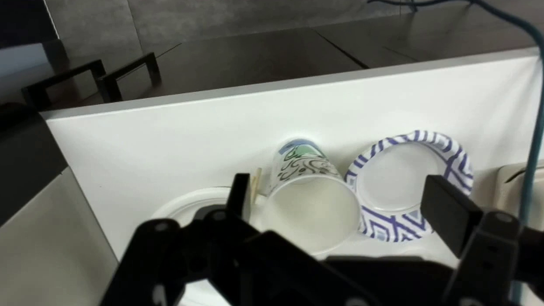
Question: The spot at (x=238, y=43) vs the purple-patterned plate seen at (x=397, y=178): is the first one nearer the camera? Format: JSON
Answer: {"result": false}

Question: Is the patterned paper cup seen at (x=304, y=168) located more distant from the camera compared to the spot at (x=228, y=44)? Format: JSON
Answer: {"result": false}

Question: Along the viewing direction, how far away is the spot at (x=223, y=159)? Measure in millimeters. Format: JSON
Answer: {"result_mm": 379}

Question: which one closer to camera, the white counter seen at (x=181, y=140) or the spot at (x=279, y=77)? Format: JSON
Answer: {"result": "white counter seen at (x=181, y=140)"}

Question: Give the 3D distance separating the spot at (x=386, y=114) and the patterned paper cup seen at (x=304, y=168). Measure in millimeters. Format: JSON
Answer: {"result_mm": 136}

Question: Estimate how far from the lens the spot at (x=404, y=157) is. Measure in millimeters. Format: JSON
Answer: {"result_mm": 380}

